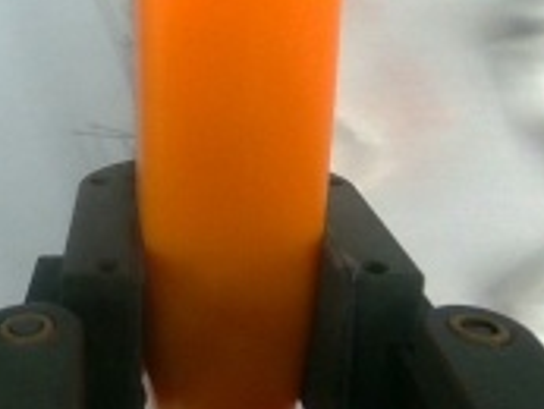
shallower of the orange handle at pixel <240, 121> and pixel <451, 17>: the orange handle at pixel <240, 121>
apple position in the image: can't see any apple
